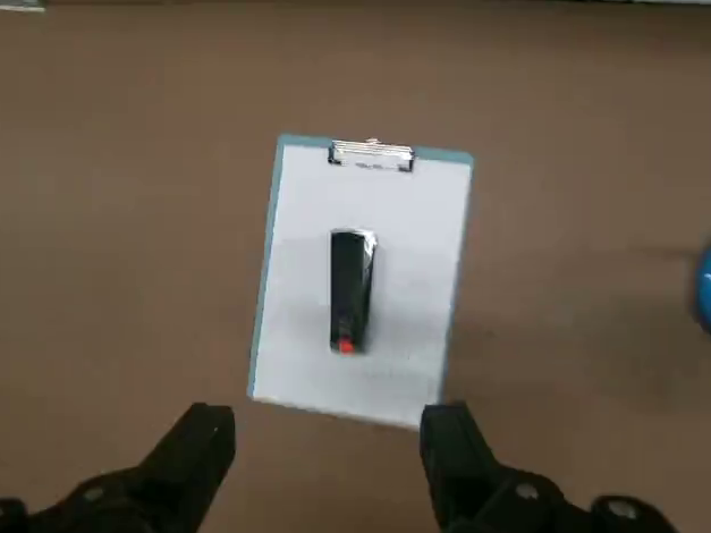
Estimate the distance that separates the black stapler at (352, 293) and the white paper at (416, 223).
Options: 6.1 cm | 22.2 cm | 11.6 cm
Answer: 11.6 cm
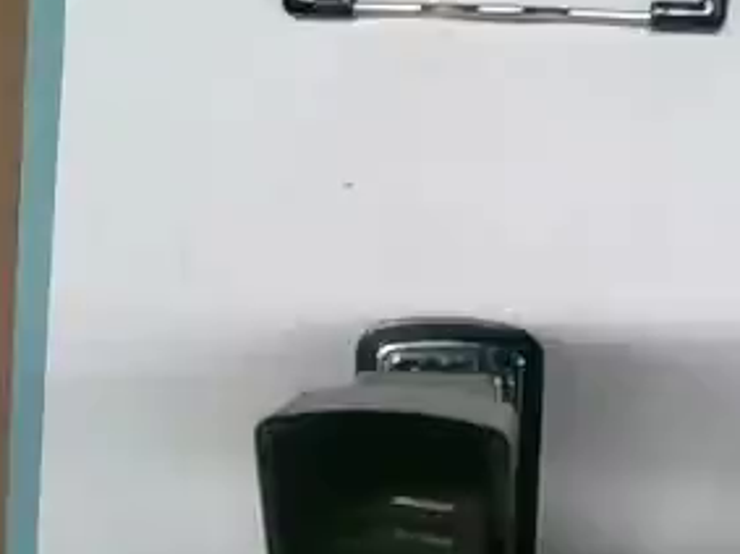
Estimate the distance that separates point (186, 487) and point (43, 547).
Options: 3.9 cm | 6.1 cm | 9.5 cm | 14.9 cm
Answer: 3.9 cm
